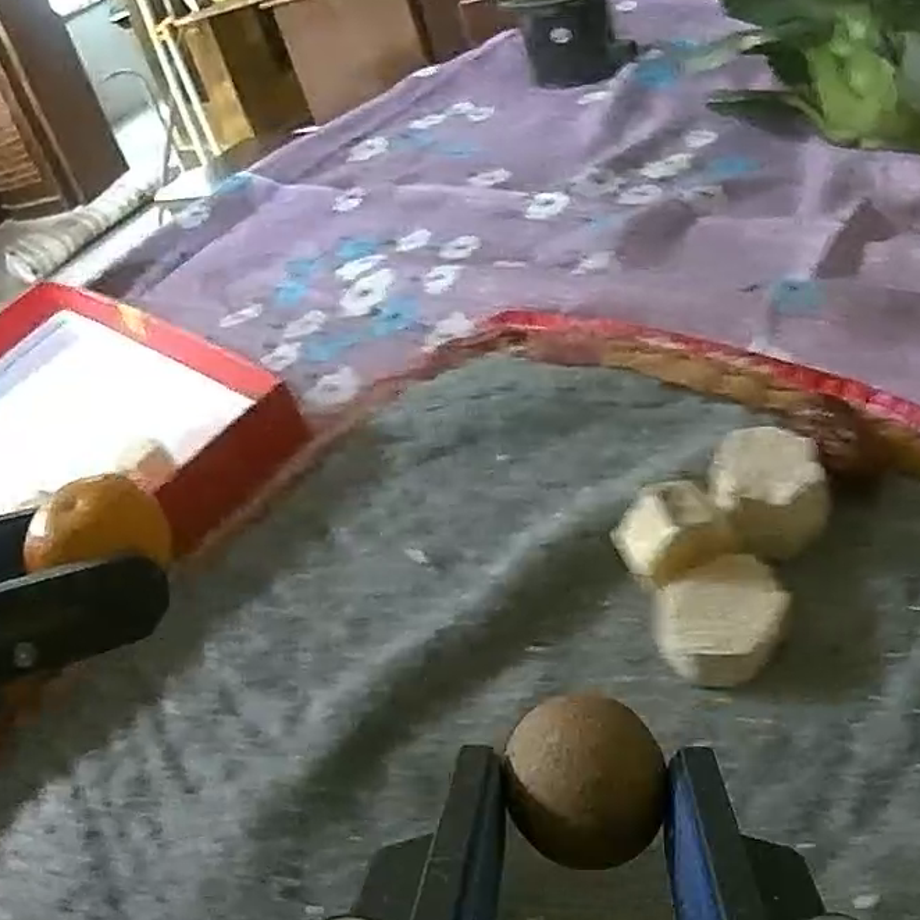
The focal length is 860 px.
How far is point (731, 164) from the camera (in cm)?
35.7
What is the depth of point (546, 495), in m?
0.230
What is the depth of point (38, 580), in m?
0.136
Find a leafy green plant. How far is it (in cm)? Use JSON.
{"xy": [888, 18], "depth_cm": 28.6}
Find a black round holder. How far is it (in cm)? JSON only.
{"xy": [563, 18], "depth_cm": 44.8}
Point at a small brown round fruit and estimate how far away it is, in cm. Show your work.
Location: (587, 771)
Edge pixels: (581, 693), (591, 868)
Size in the image = sqrt((591 - 581)^2 + (868 - 693)^2) = 175 px
Actual size ≈ 2.4 cm
Distance from the camera = focal length * actual size / size in the image = 860 * 2.4 / 175 = 11.8 cm
